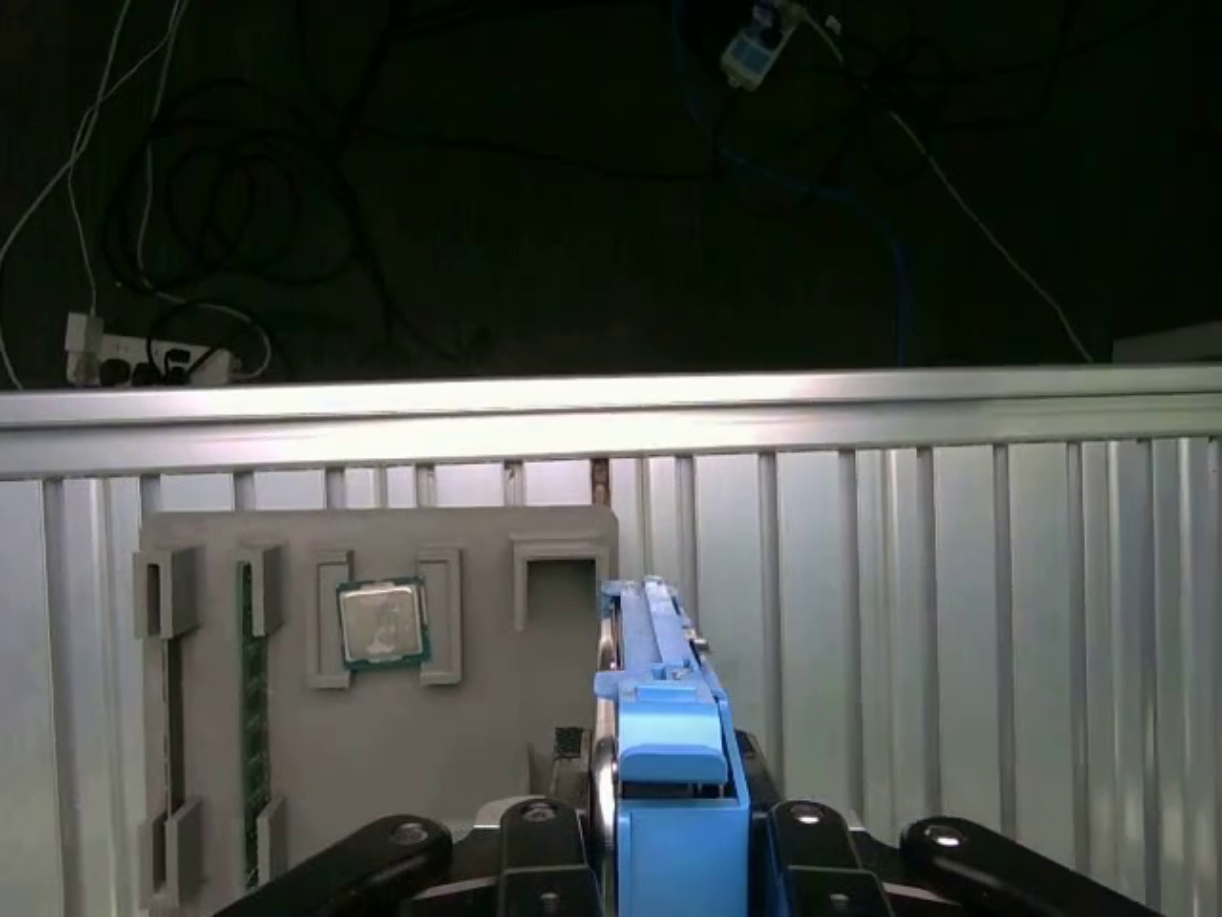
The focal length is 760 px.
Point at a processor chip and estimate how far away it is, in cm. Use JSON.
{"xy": [384, 619], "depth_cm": 32.1}
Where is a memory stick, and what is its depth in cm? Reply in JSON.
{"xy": [251, 709], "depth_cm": 31.0}
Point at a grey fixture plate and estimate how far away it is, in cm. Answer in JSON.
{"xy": [480, 747], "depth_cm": 33.8}
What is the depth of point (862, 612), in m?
0.367
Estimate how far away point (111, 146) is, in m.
1.114
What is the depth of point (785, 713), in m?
0.363
